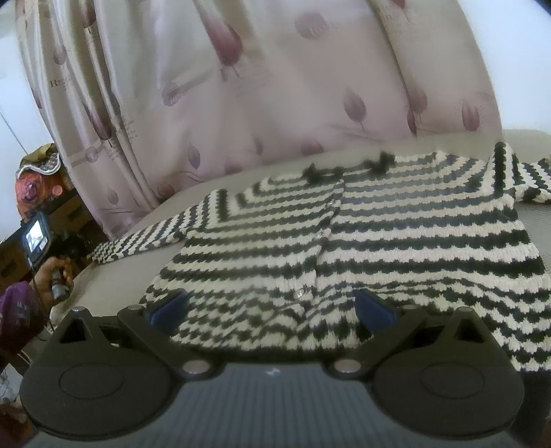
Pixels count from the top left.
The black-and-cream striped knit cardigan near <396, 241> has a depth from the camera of 253 mm.
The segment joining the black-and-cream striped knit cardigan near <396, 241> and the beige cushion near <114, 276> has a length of 498 mm.
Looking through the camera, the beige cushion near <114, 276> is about 443 mm away.
